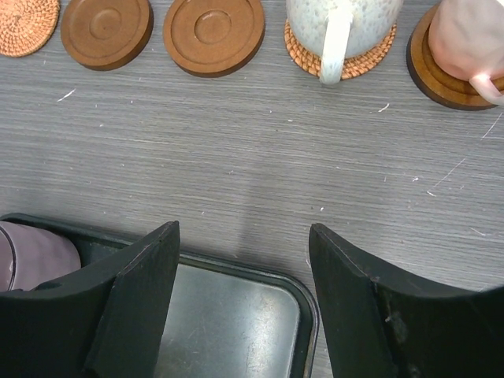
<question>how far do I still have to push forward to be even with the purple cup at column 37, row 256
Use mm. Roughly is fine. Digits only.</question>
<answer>39</answer>
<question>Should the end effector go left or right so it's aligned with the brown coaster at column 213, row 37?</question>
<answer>left</answer>
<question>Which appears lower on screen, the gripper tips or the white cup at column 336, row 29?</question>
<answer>the gripper tips</answer>
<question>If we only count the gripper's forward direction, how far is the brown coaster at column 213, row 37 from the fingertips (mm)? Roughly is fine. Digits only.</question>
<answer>250</answer>
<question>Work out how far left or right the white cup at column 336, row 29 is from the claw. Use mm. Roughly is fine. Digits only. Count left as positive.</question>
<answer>-65</answer>
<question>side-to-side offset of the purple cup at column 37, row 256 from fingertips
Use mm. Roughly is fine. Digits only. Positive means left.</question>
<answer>170</answer>
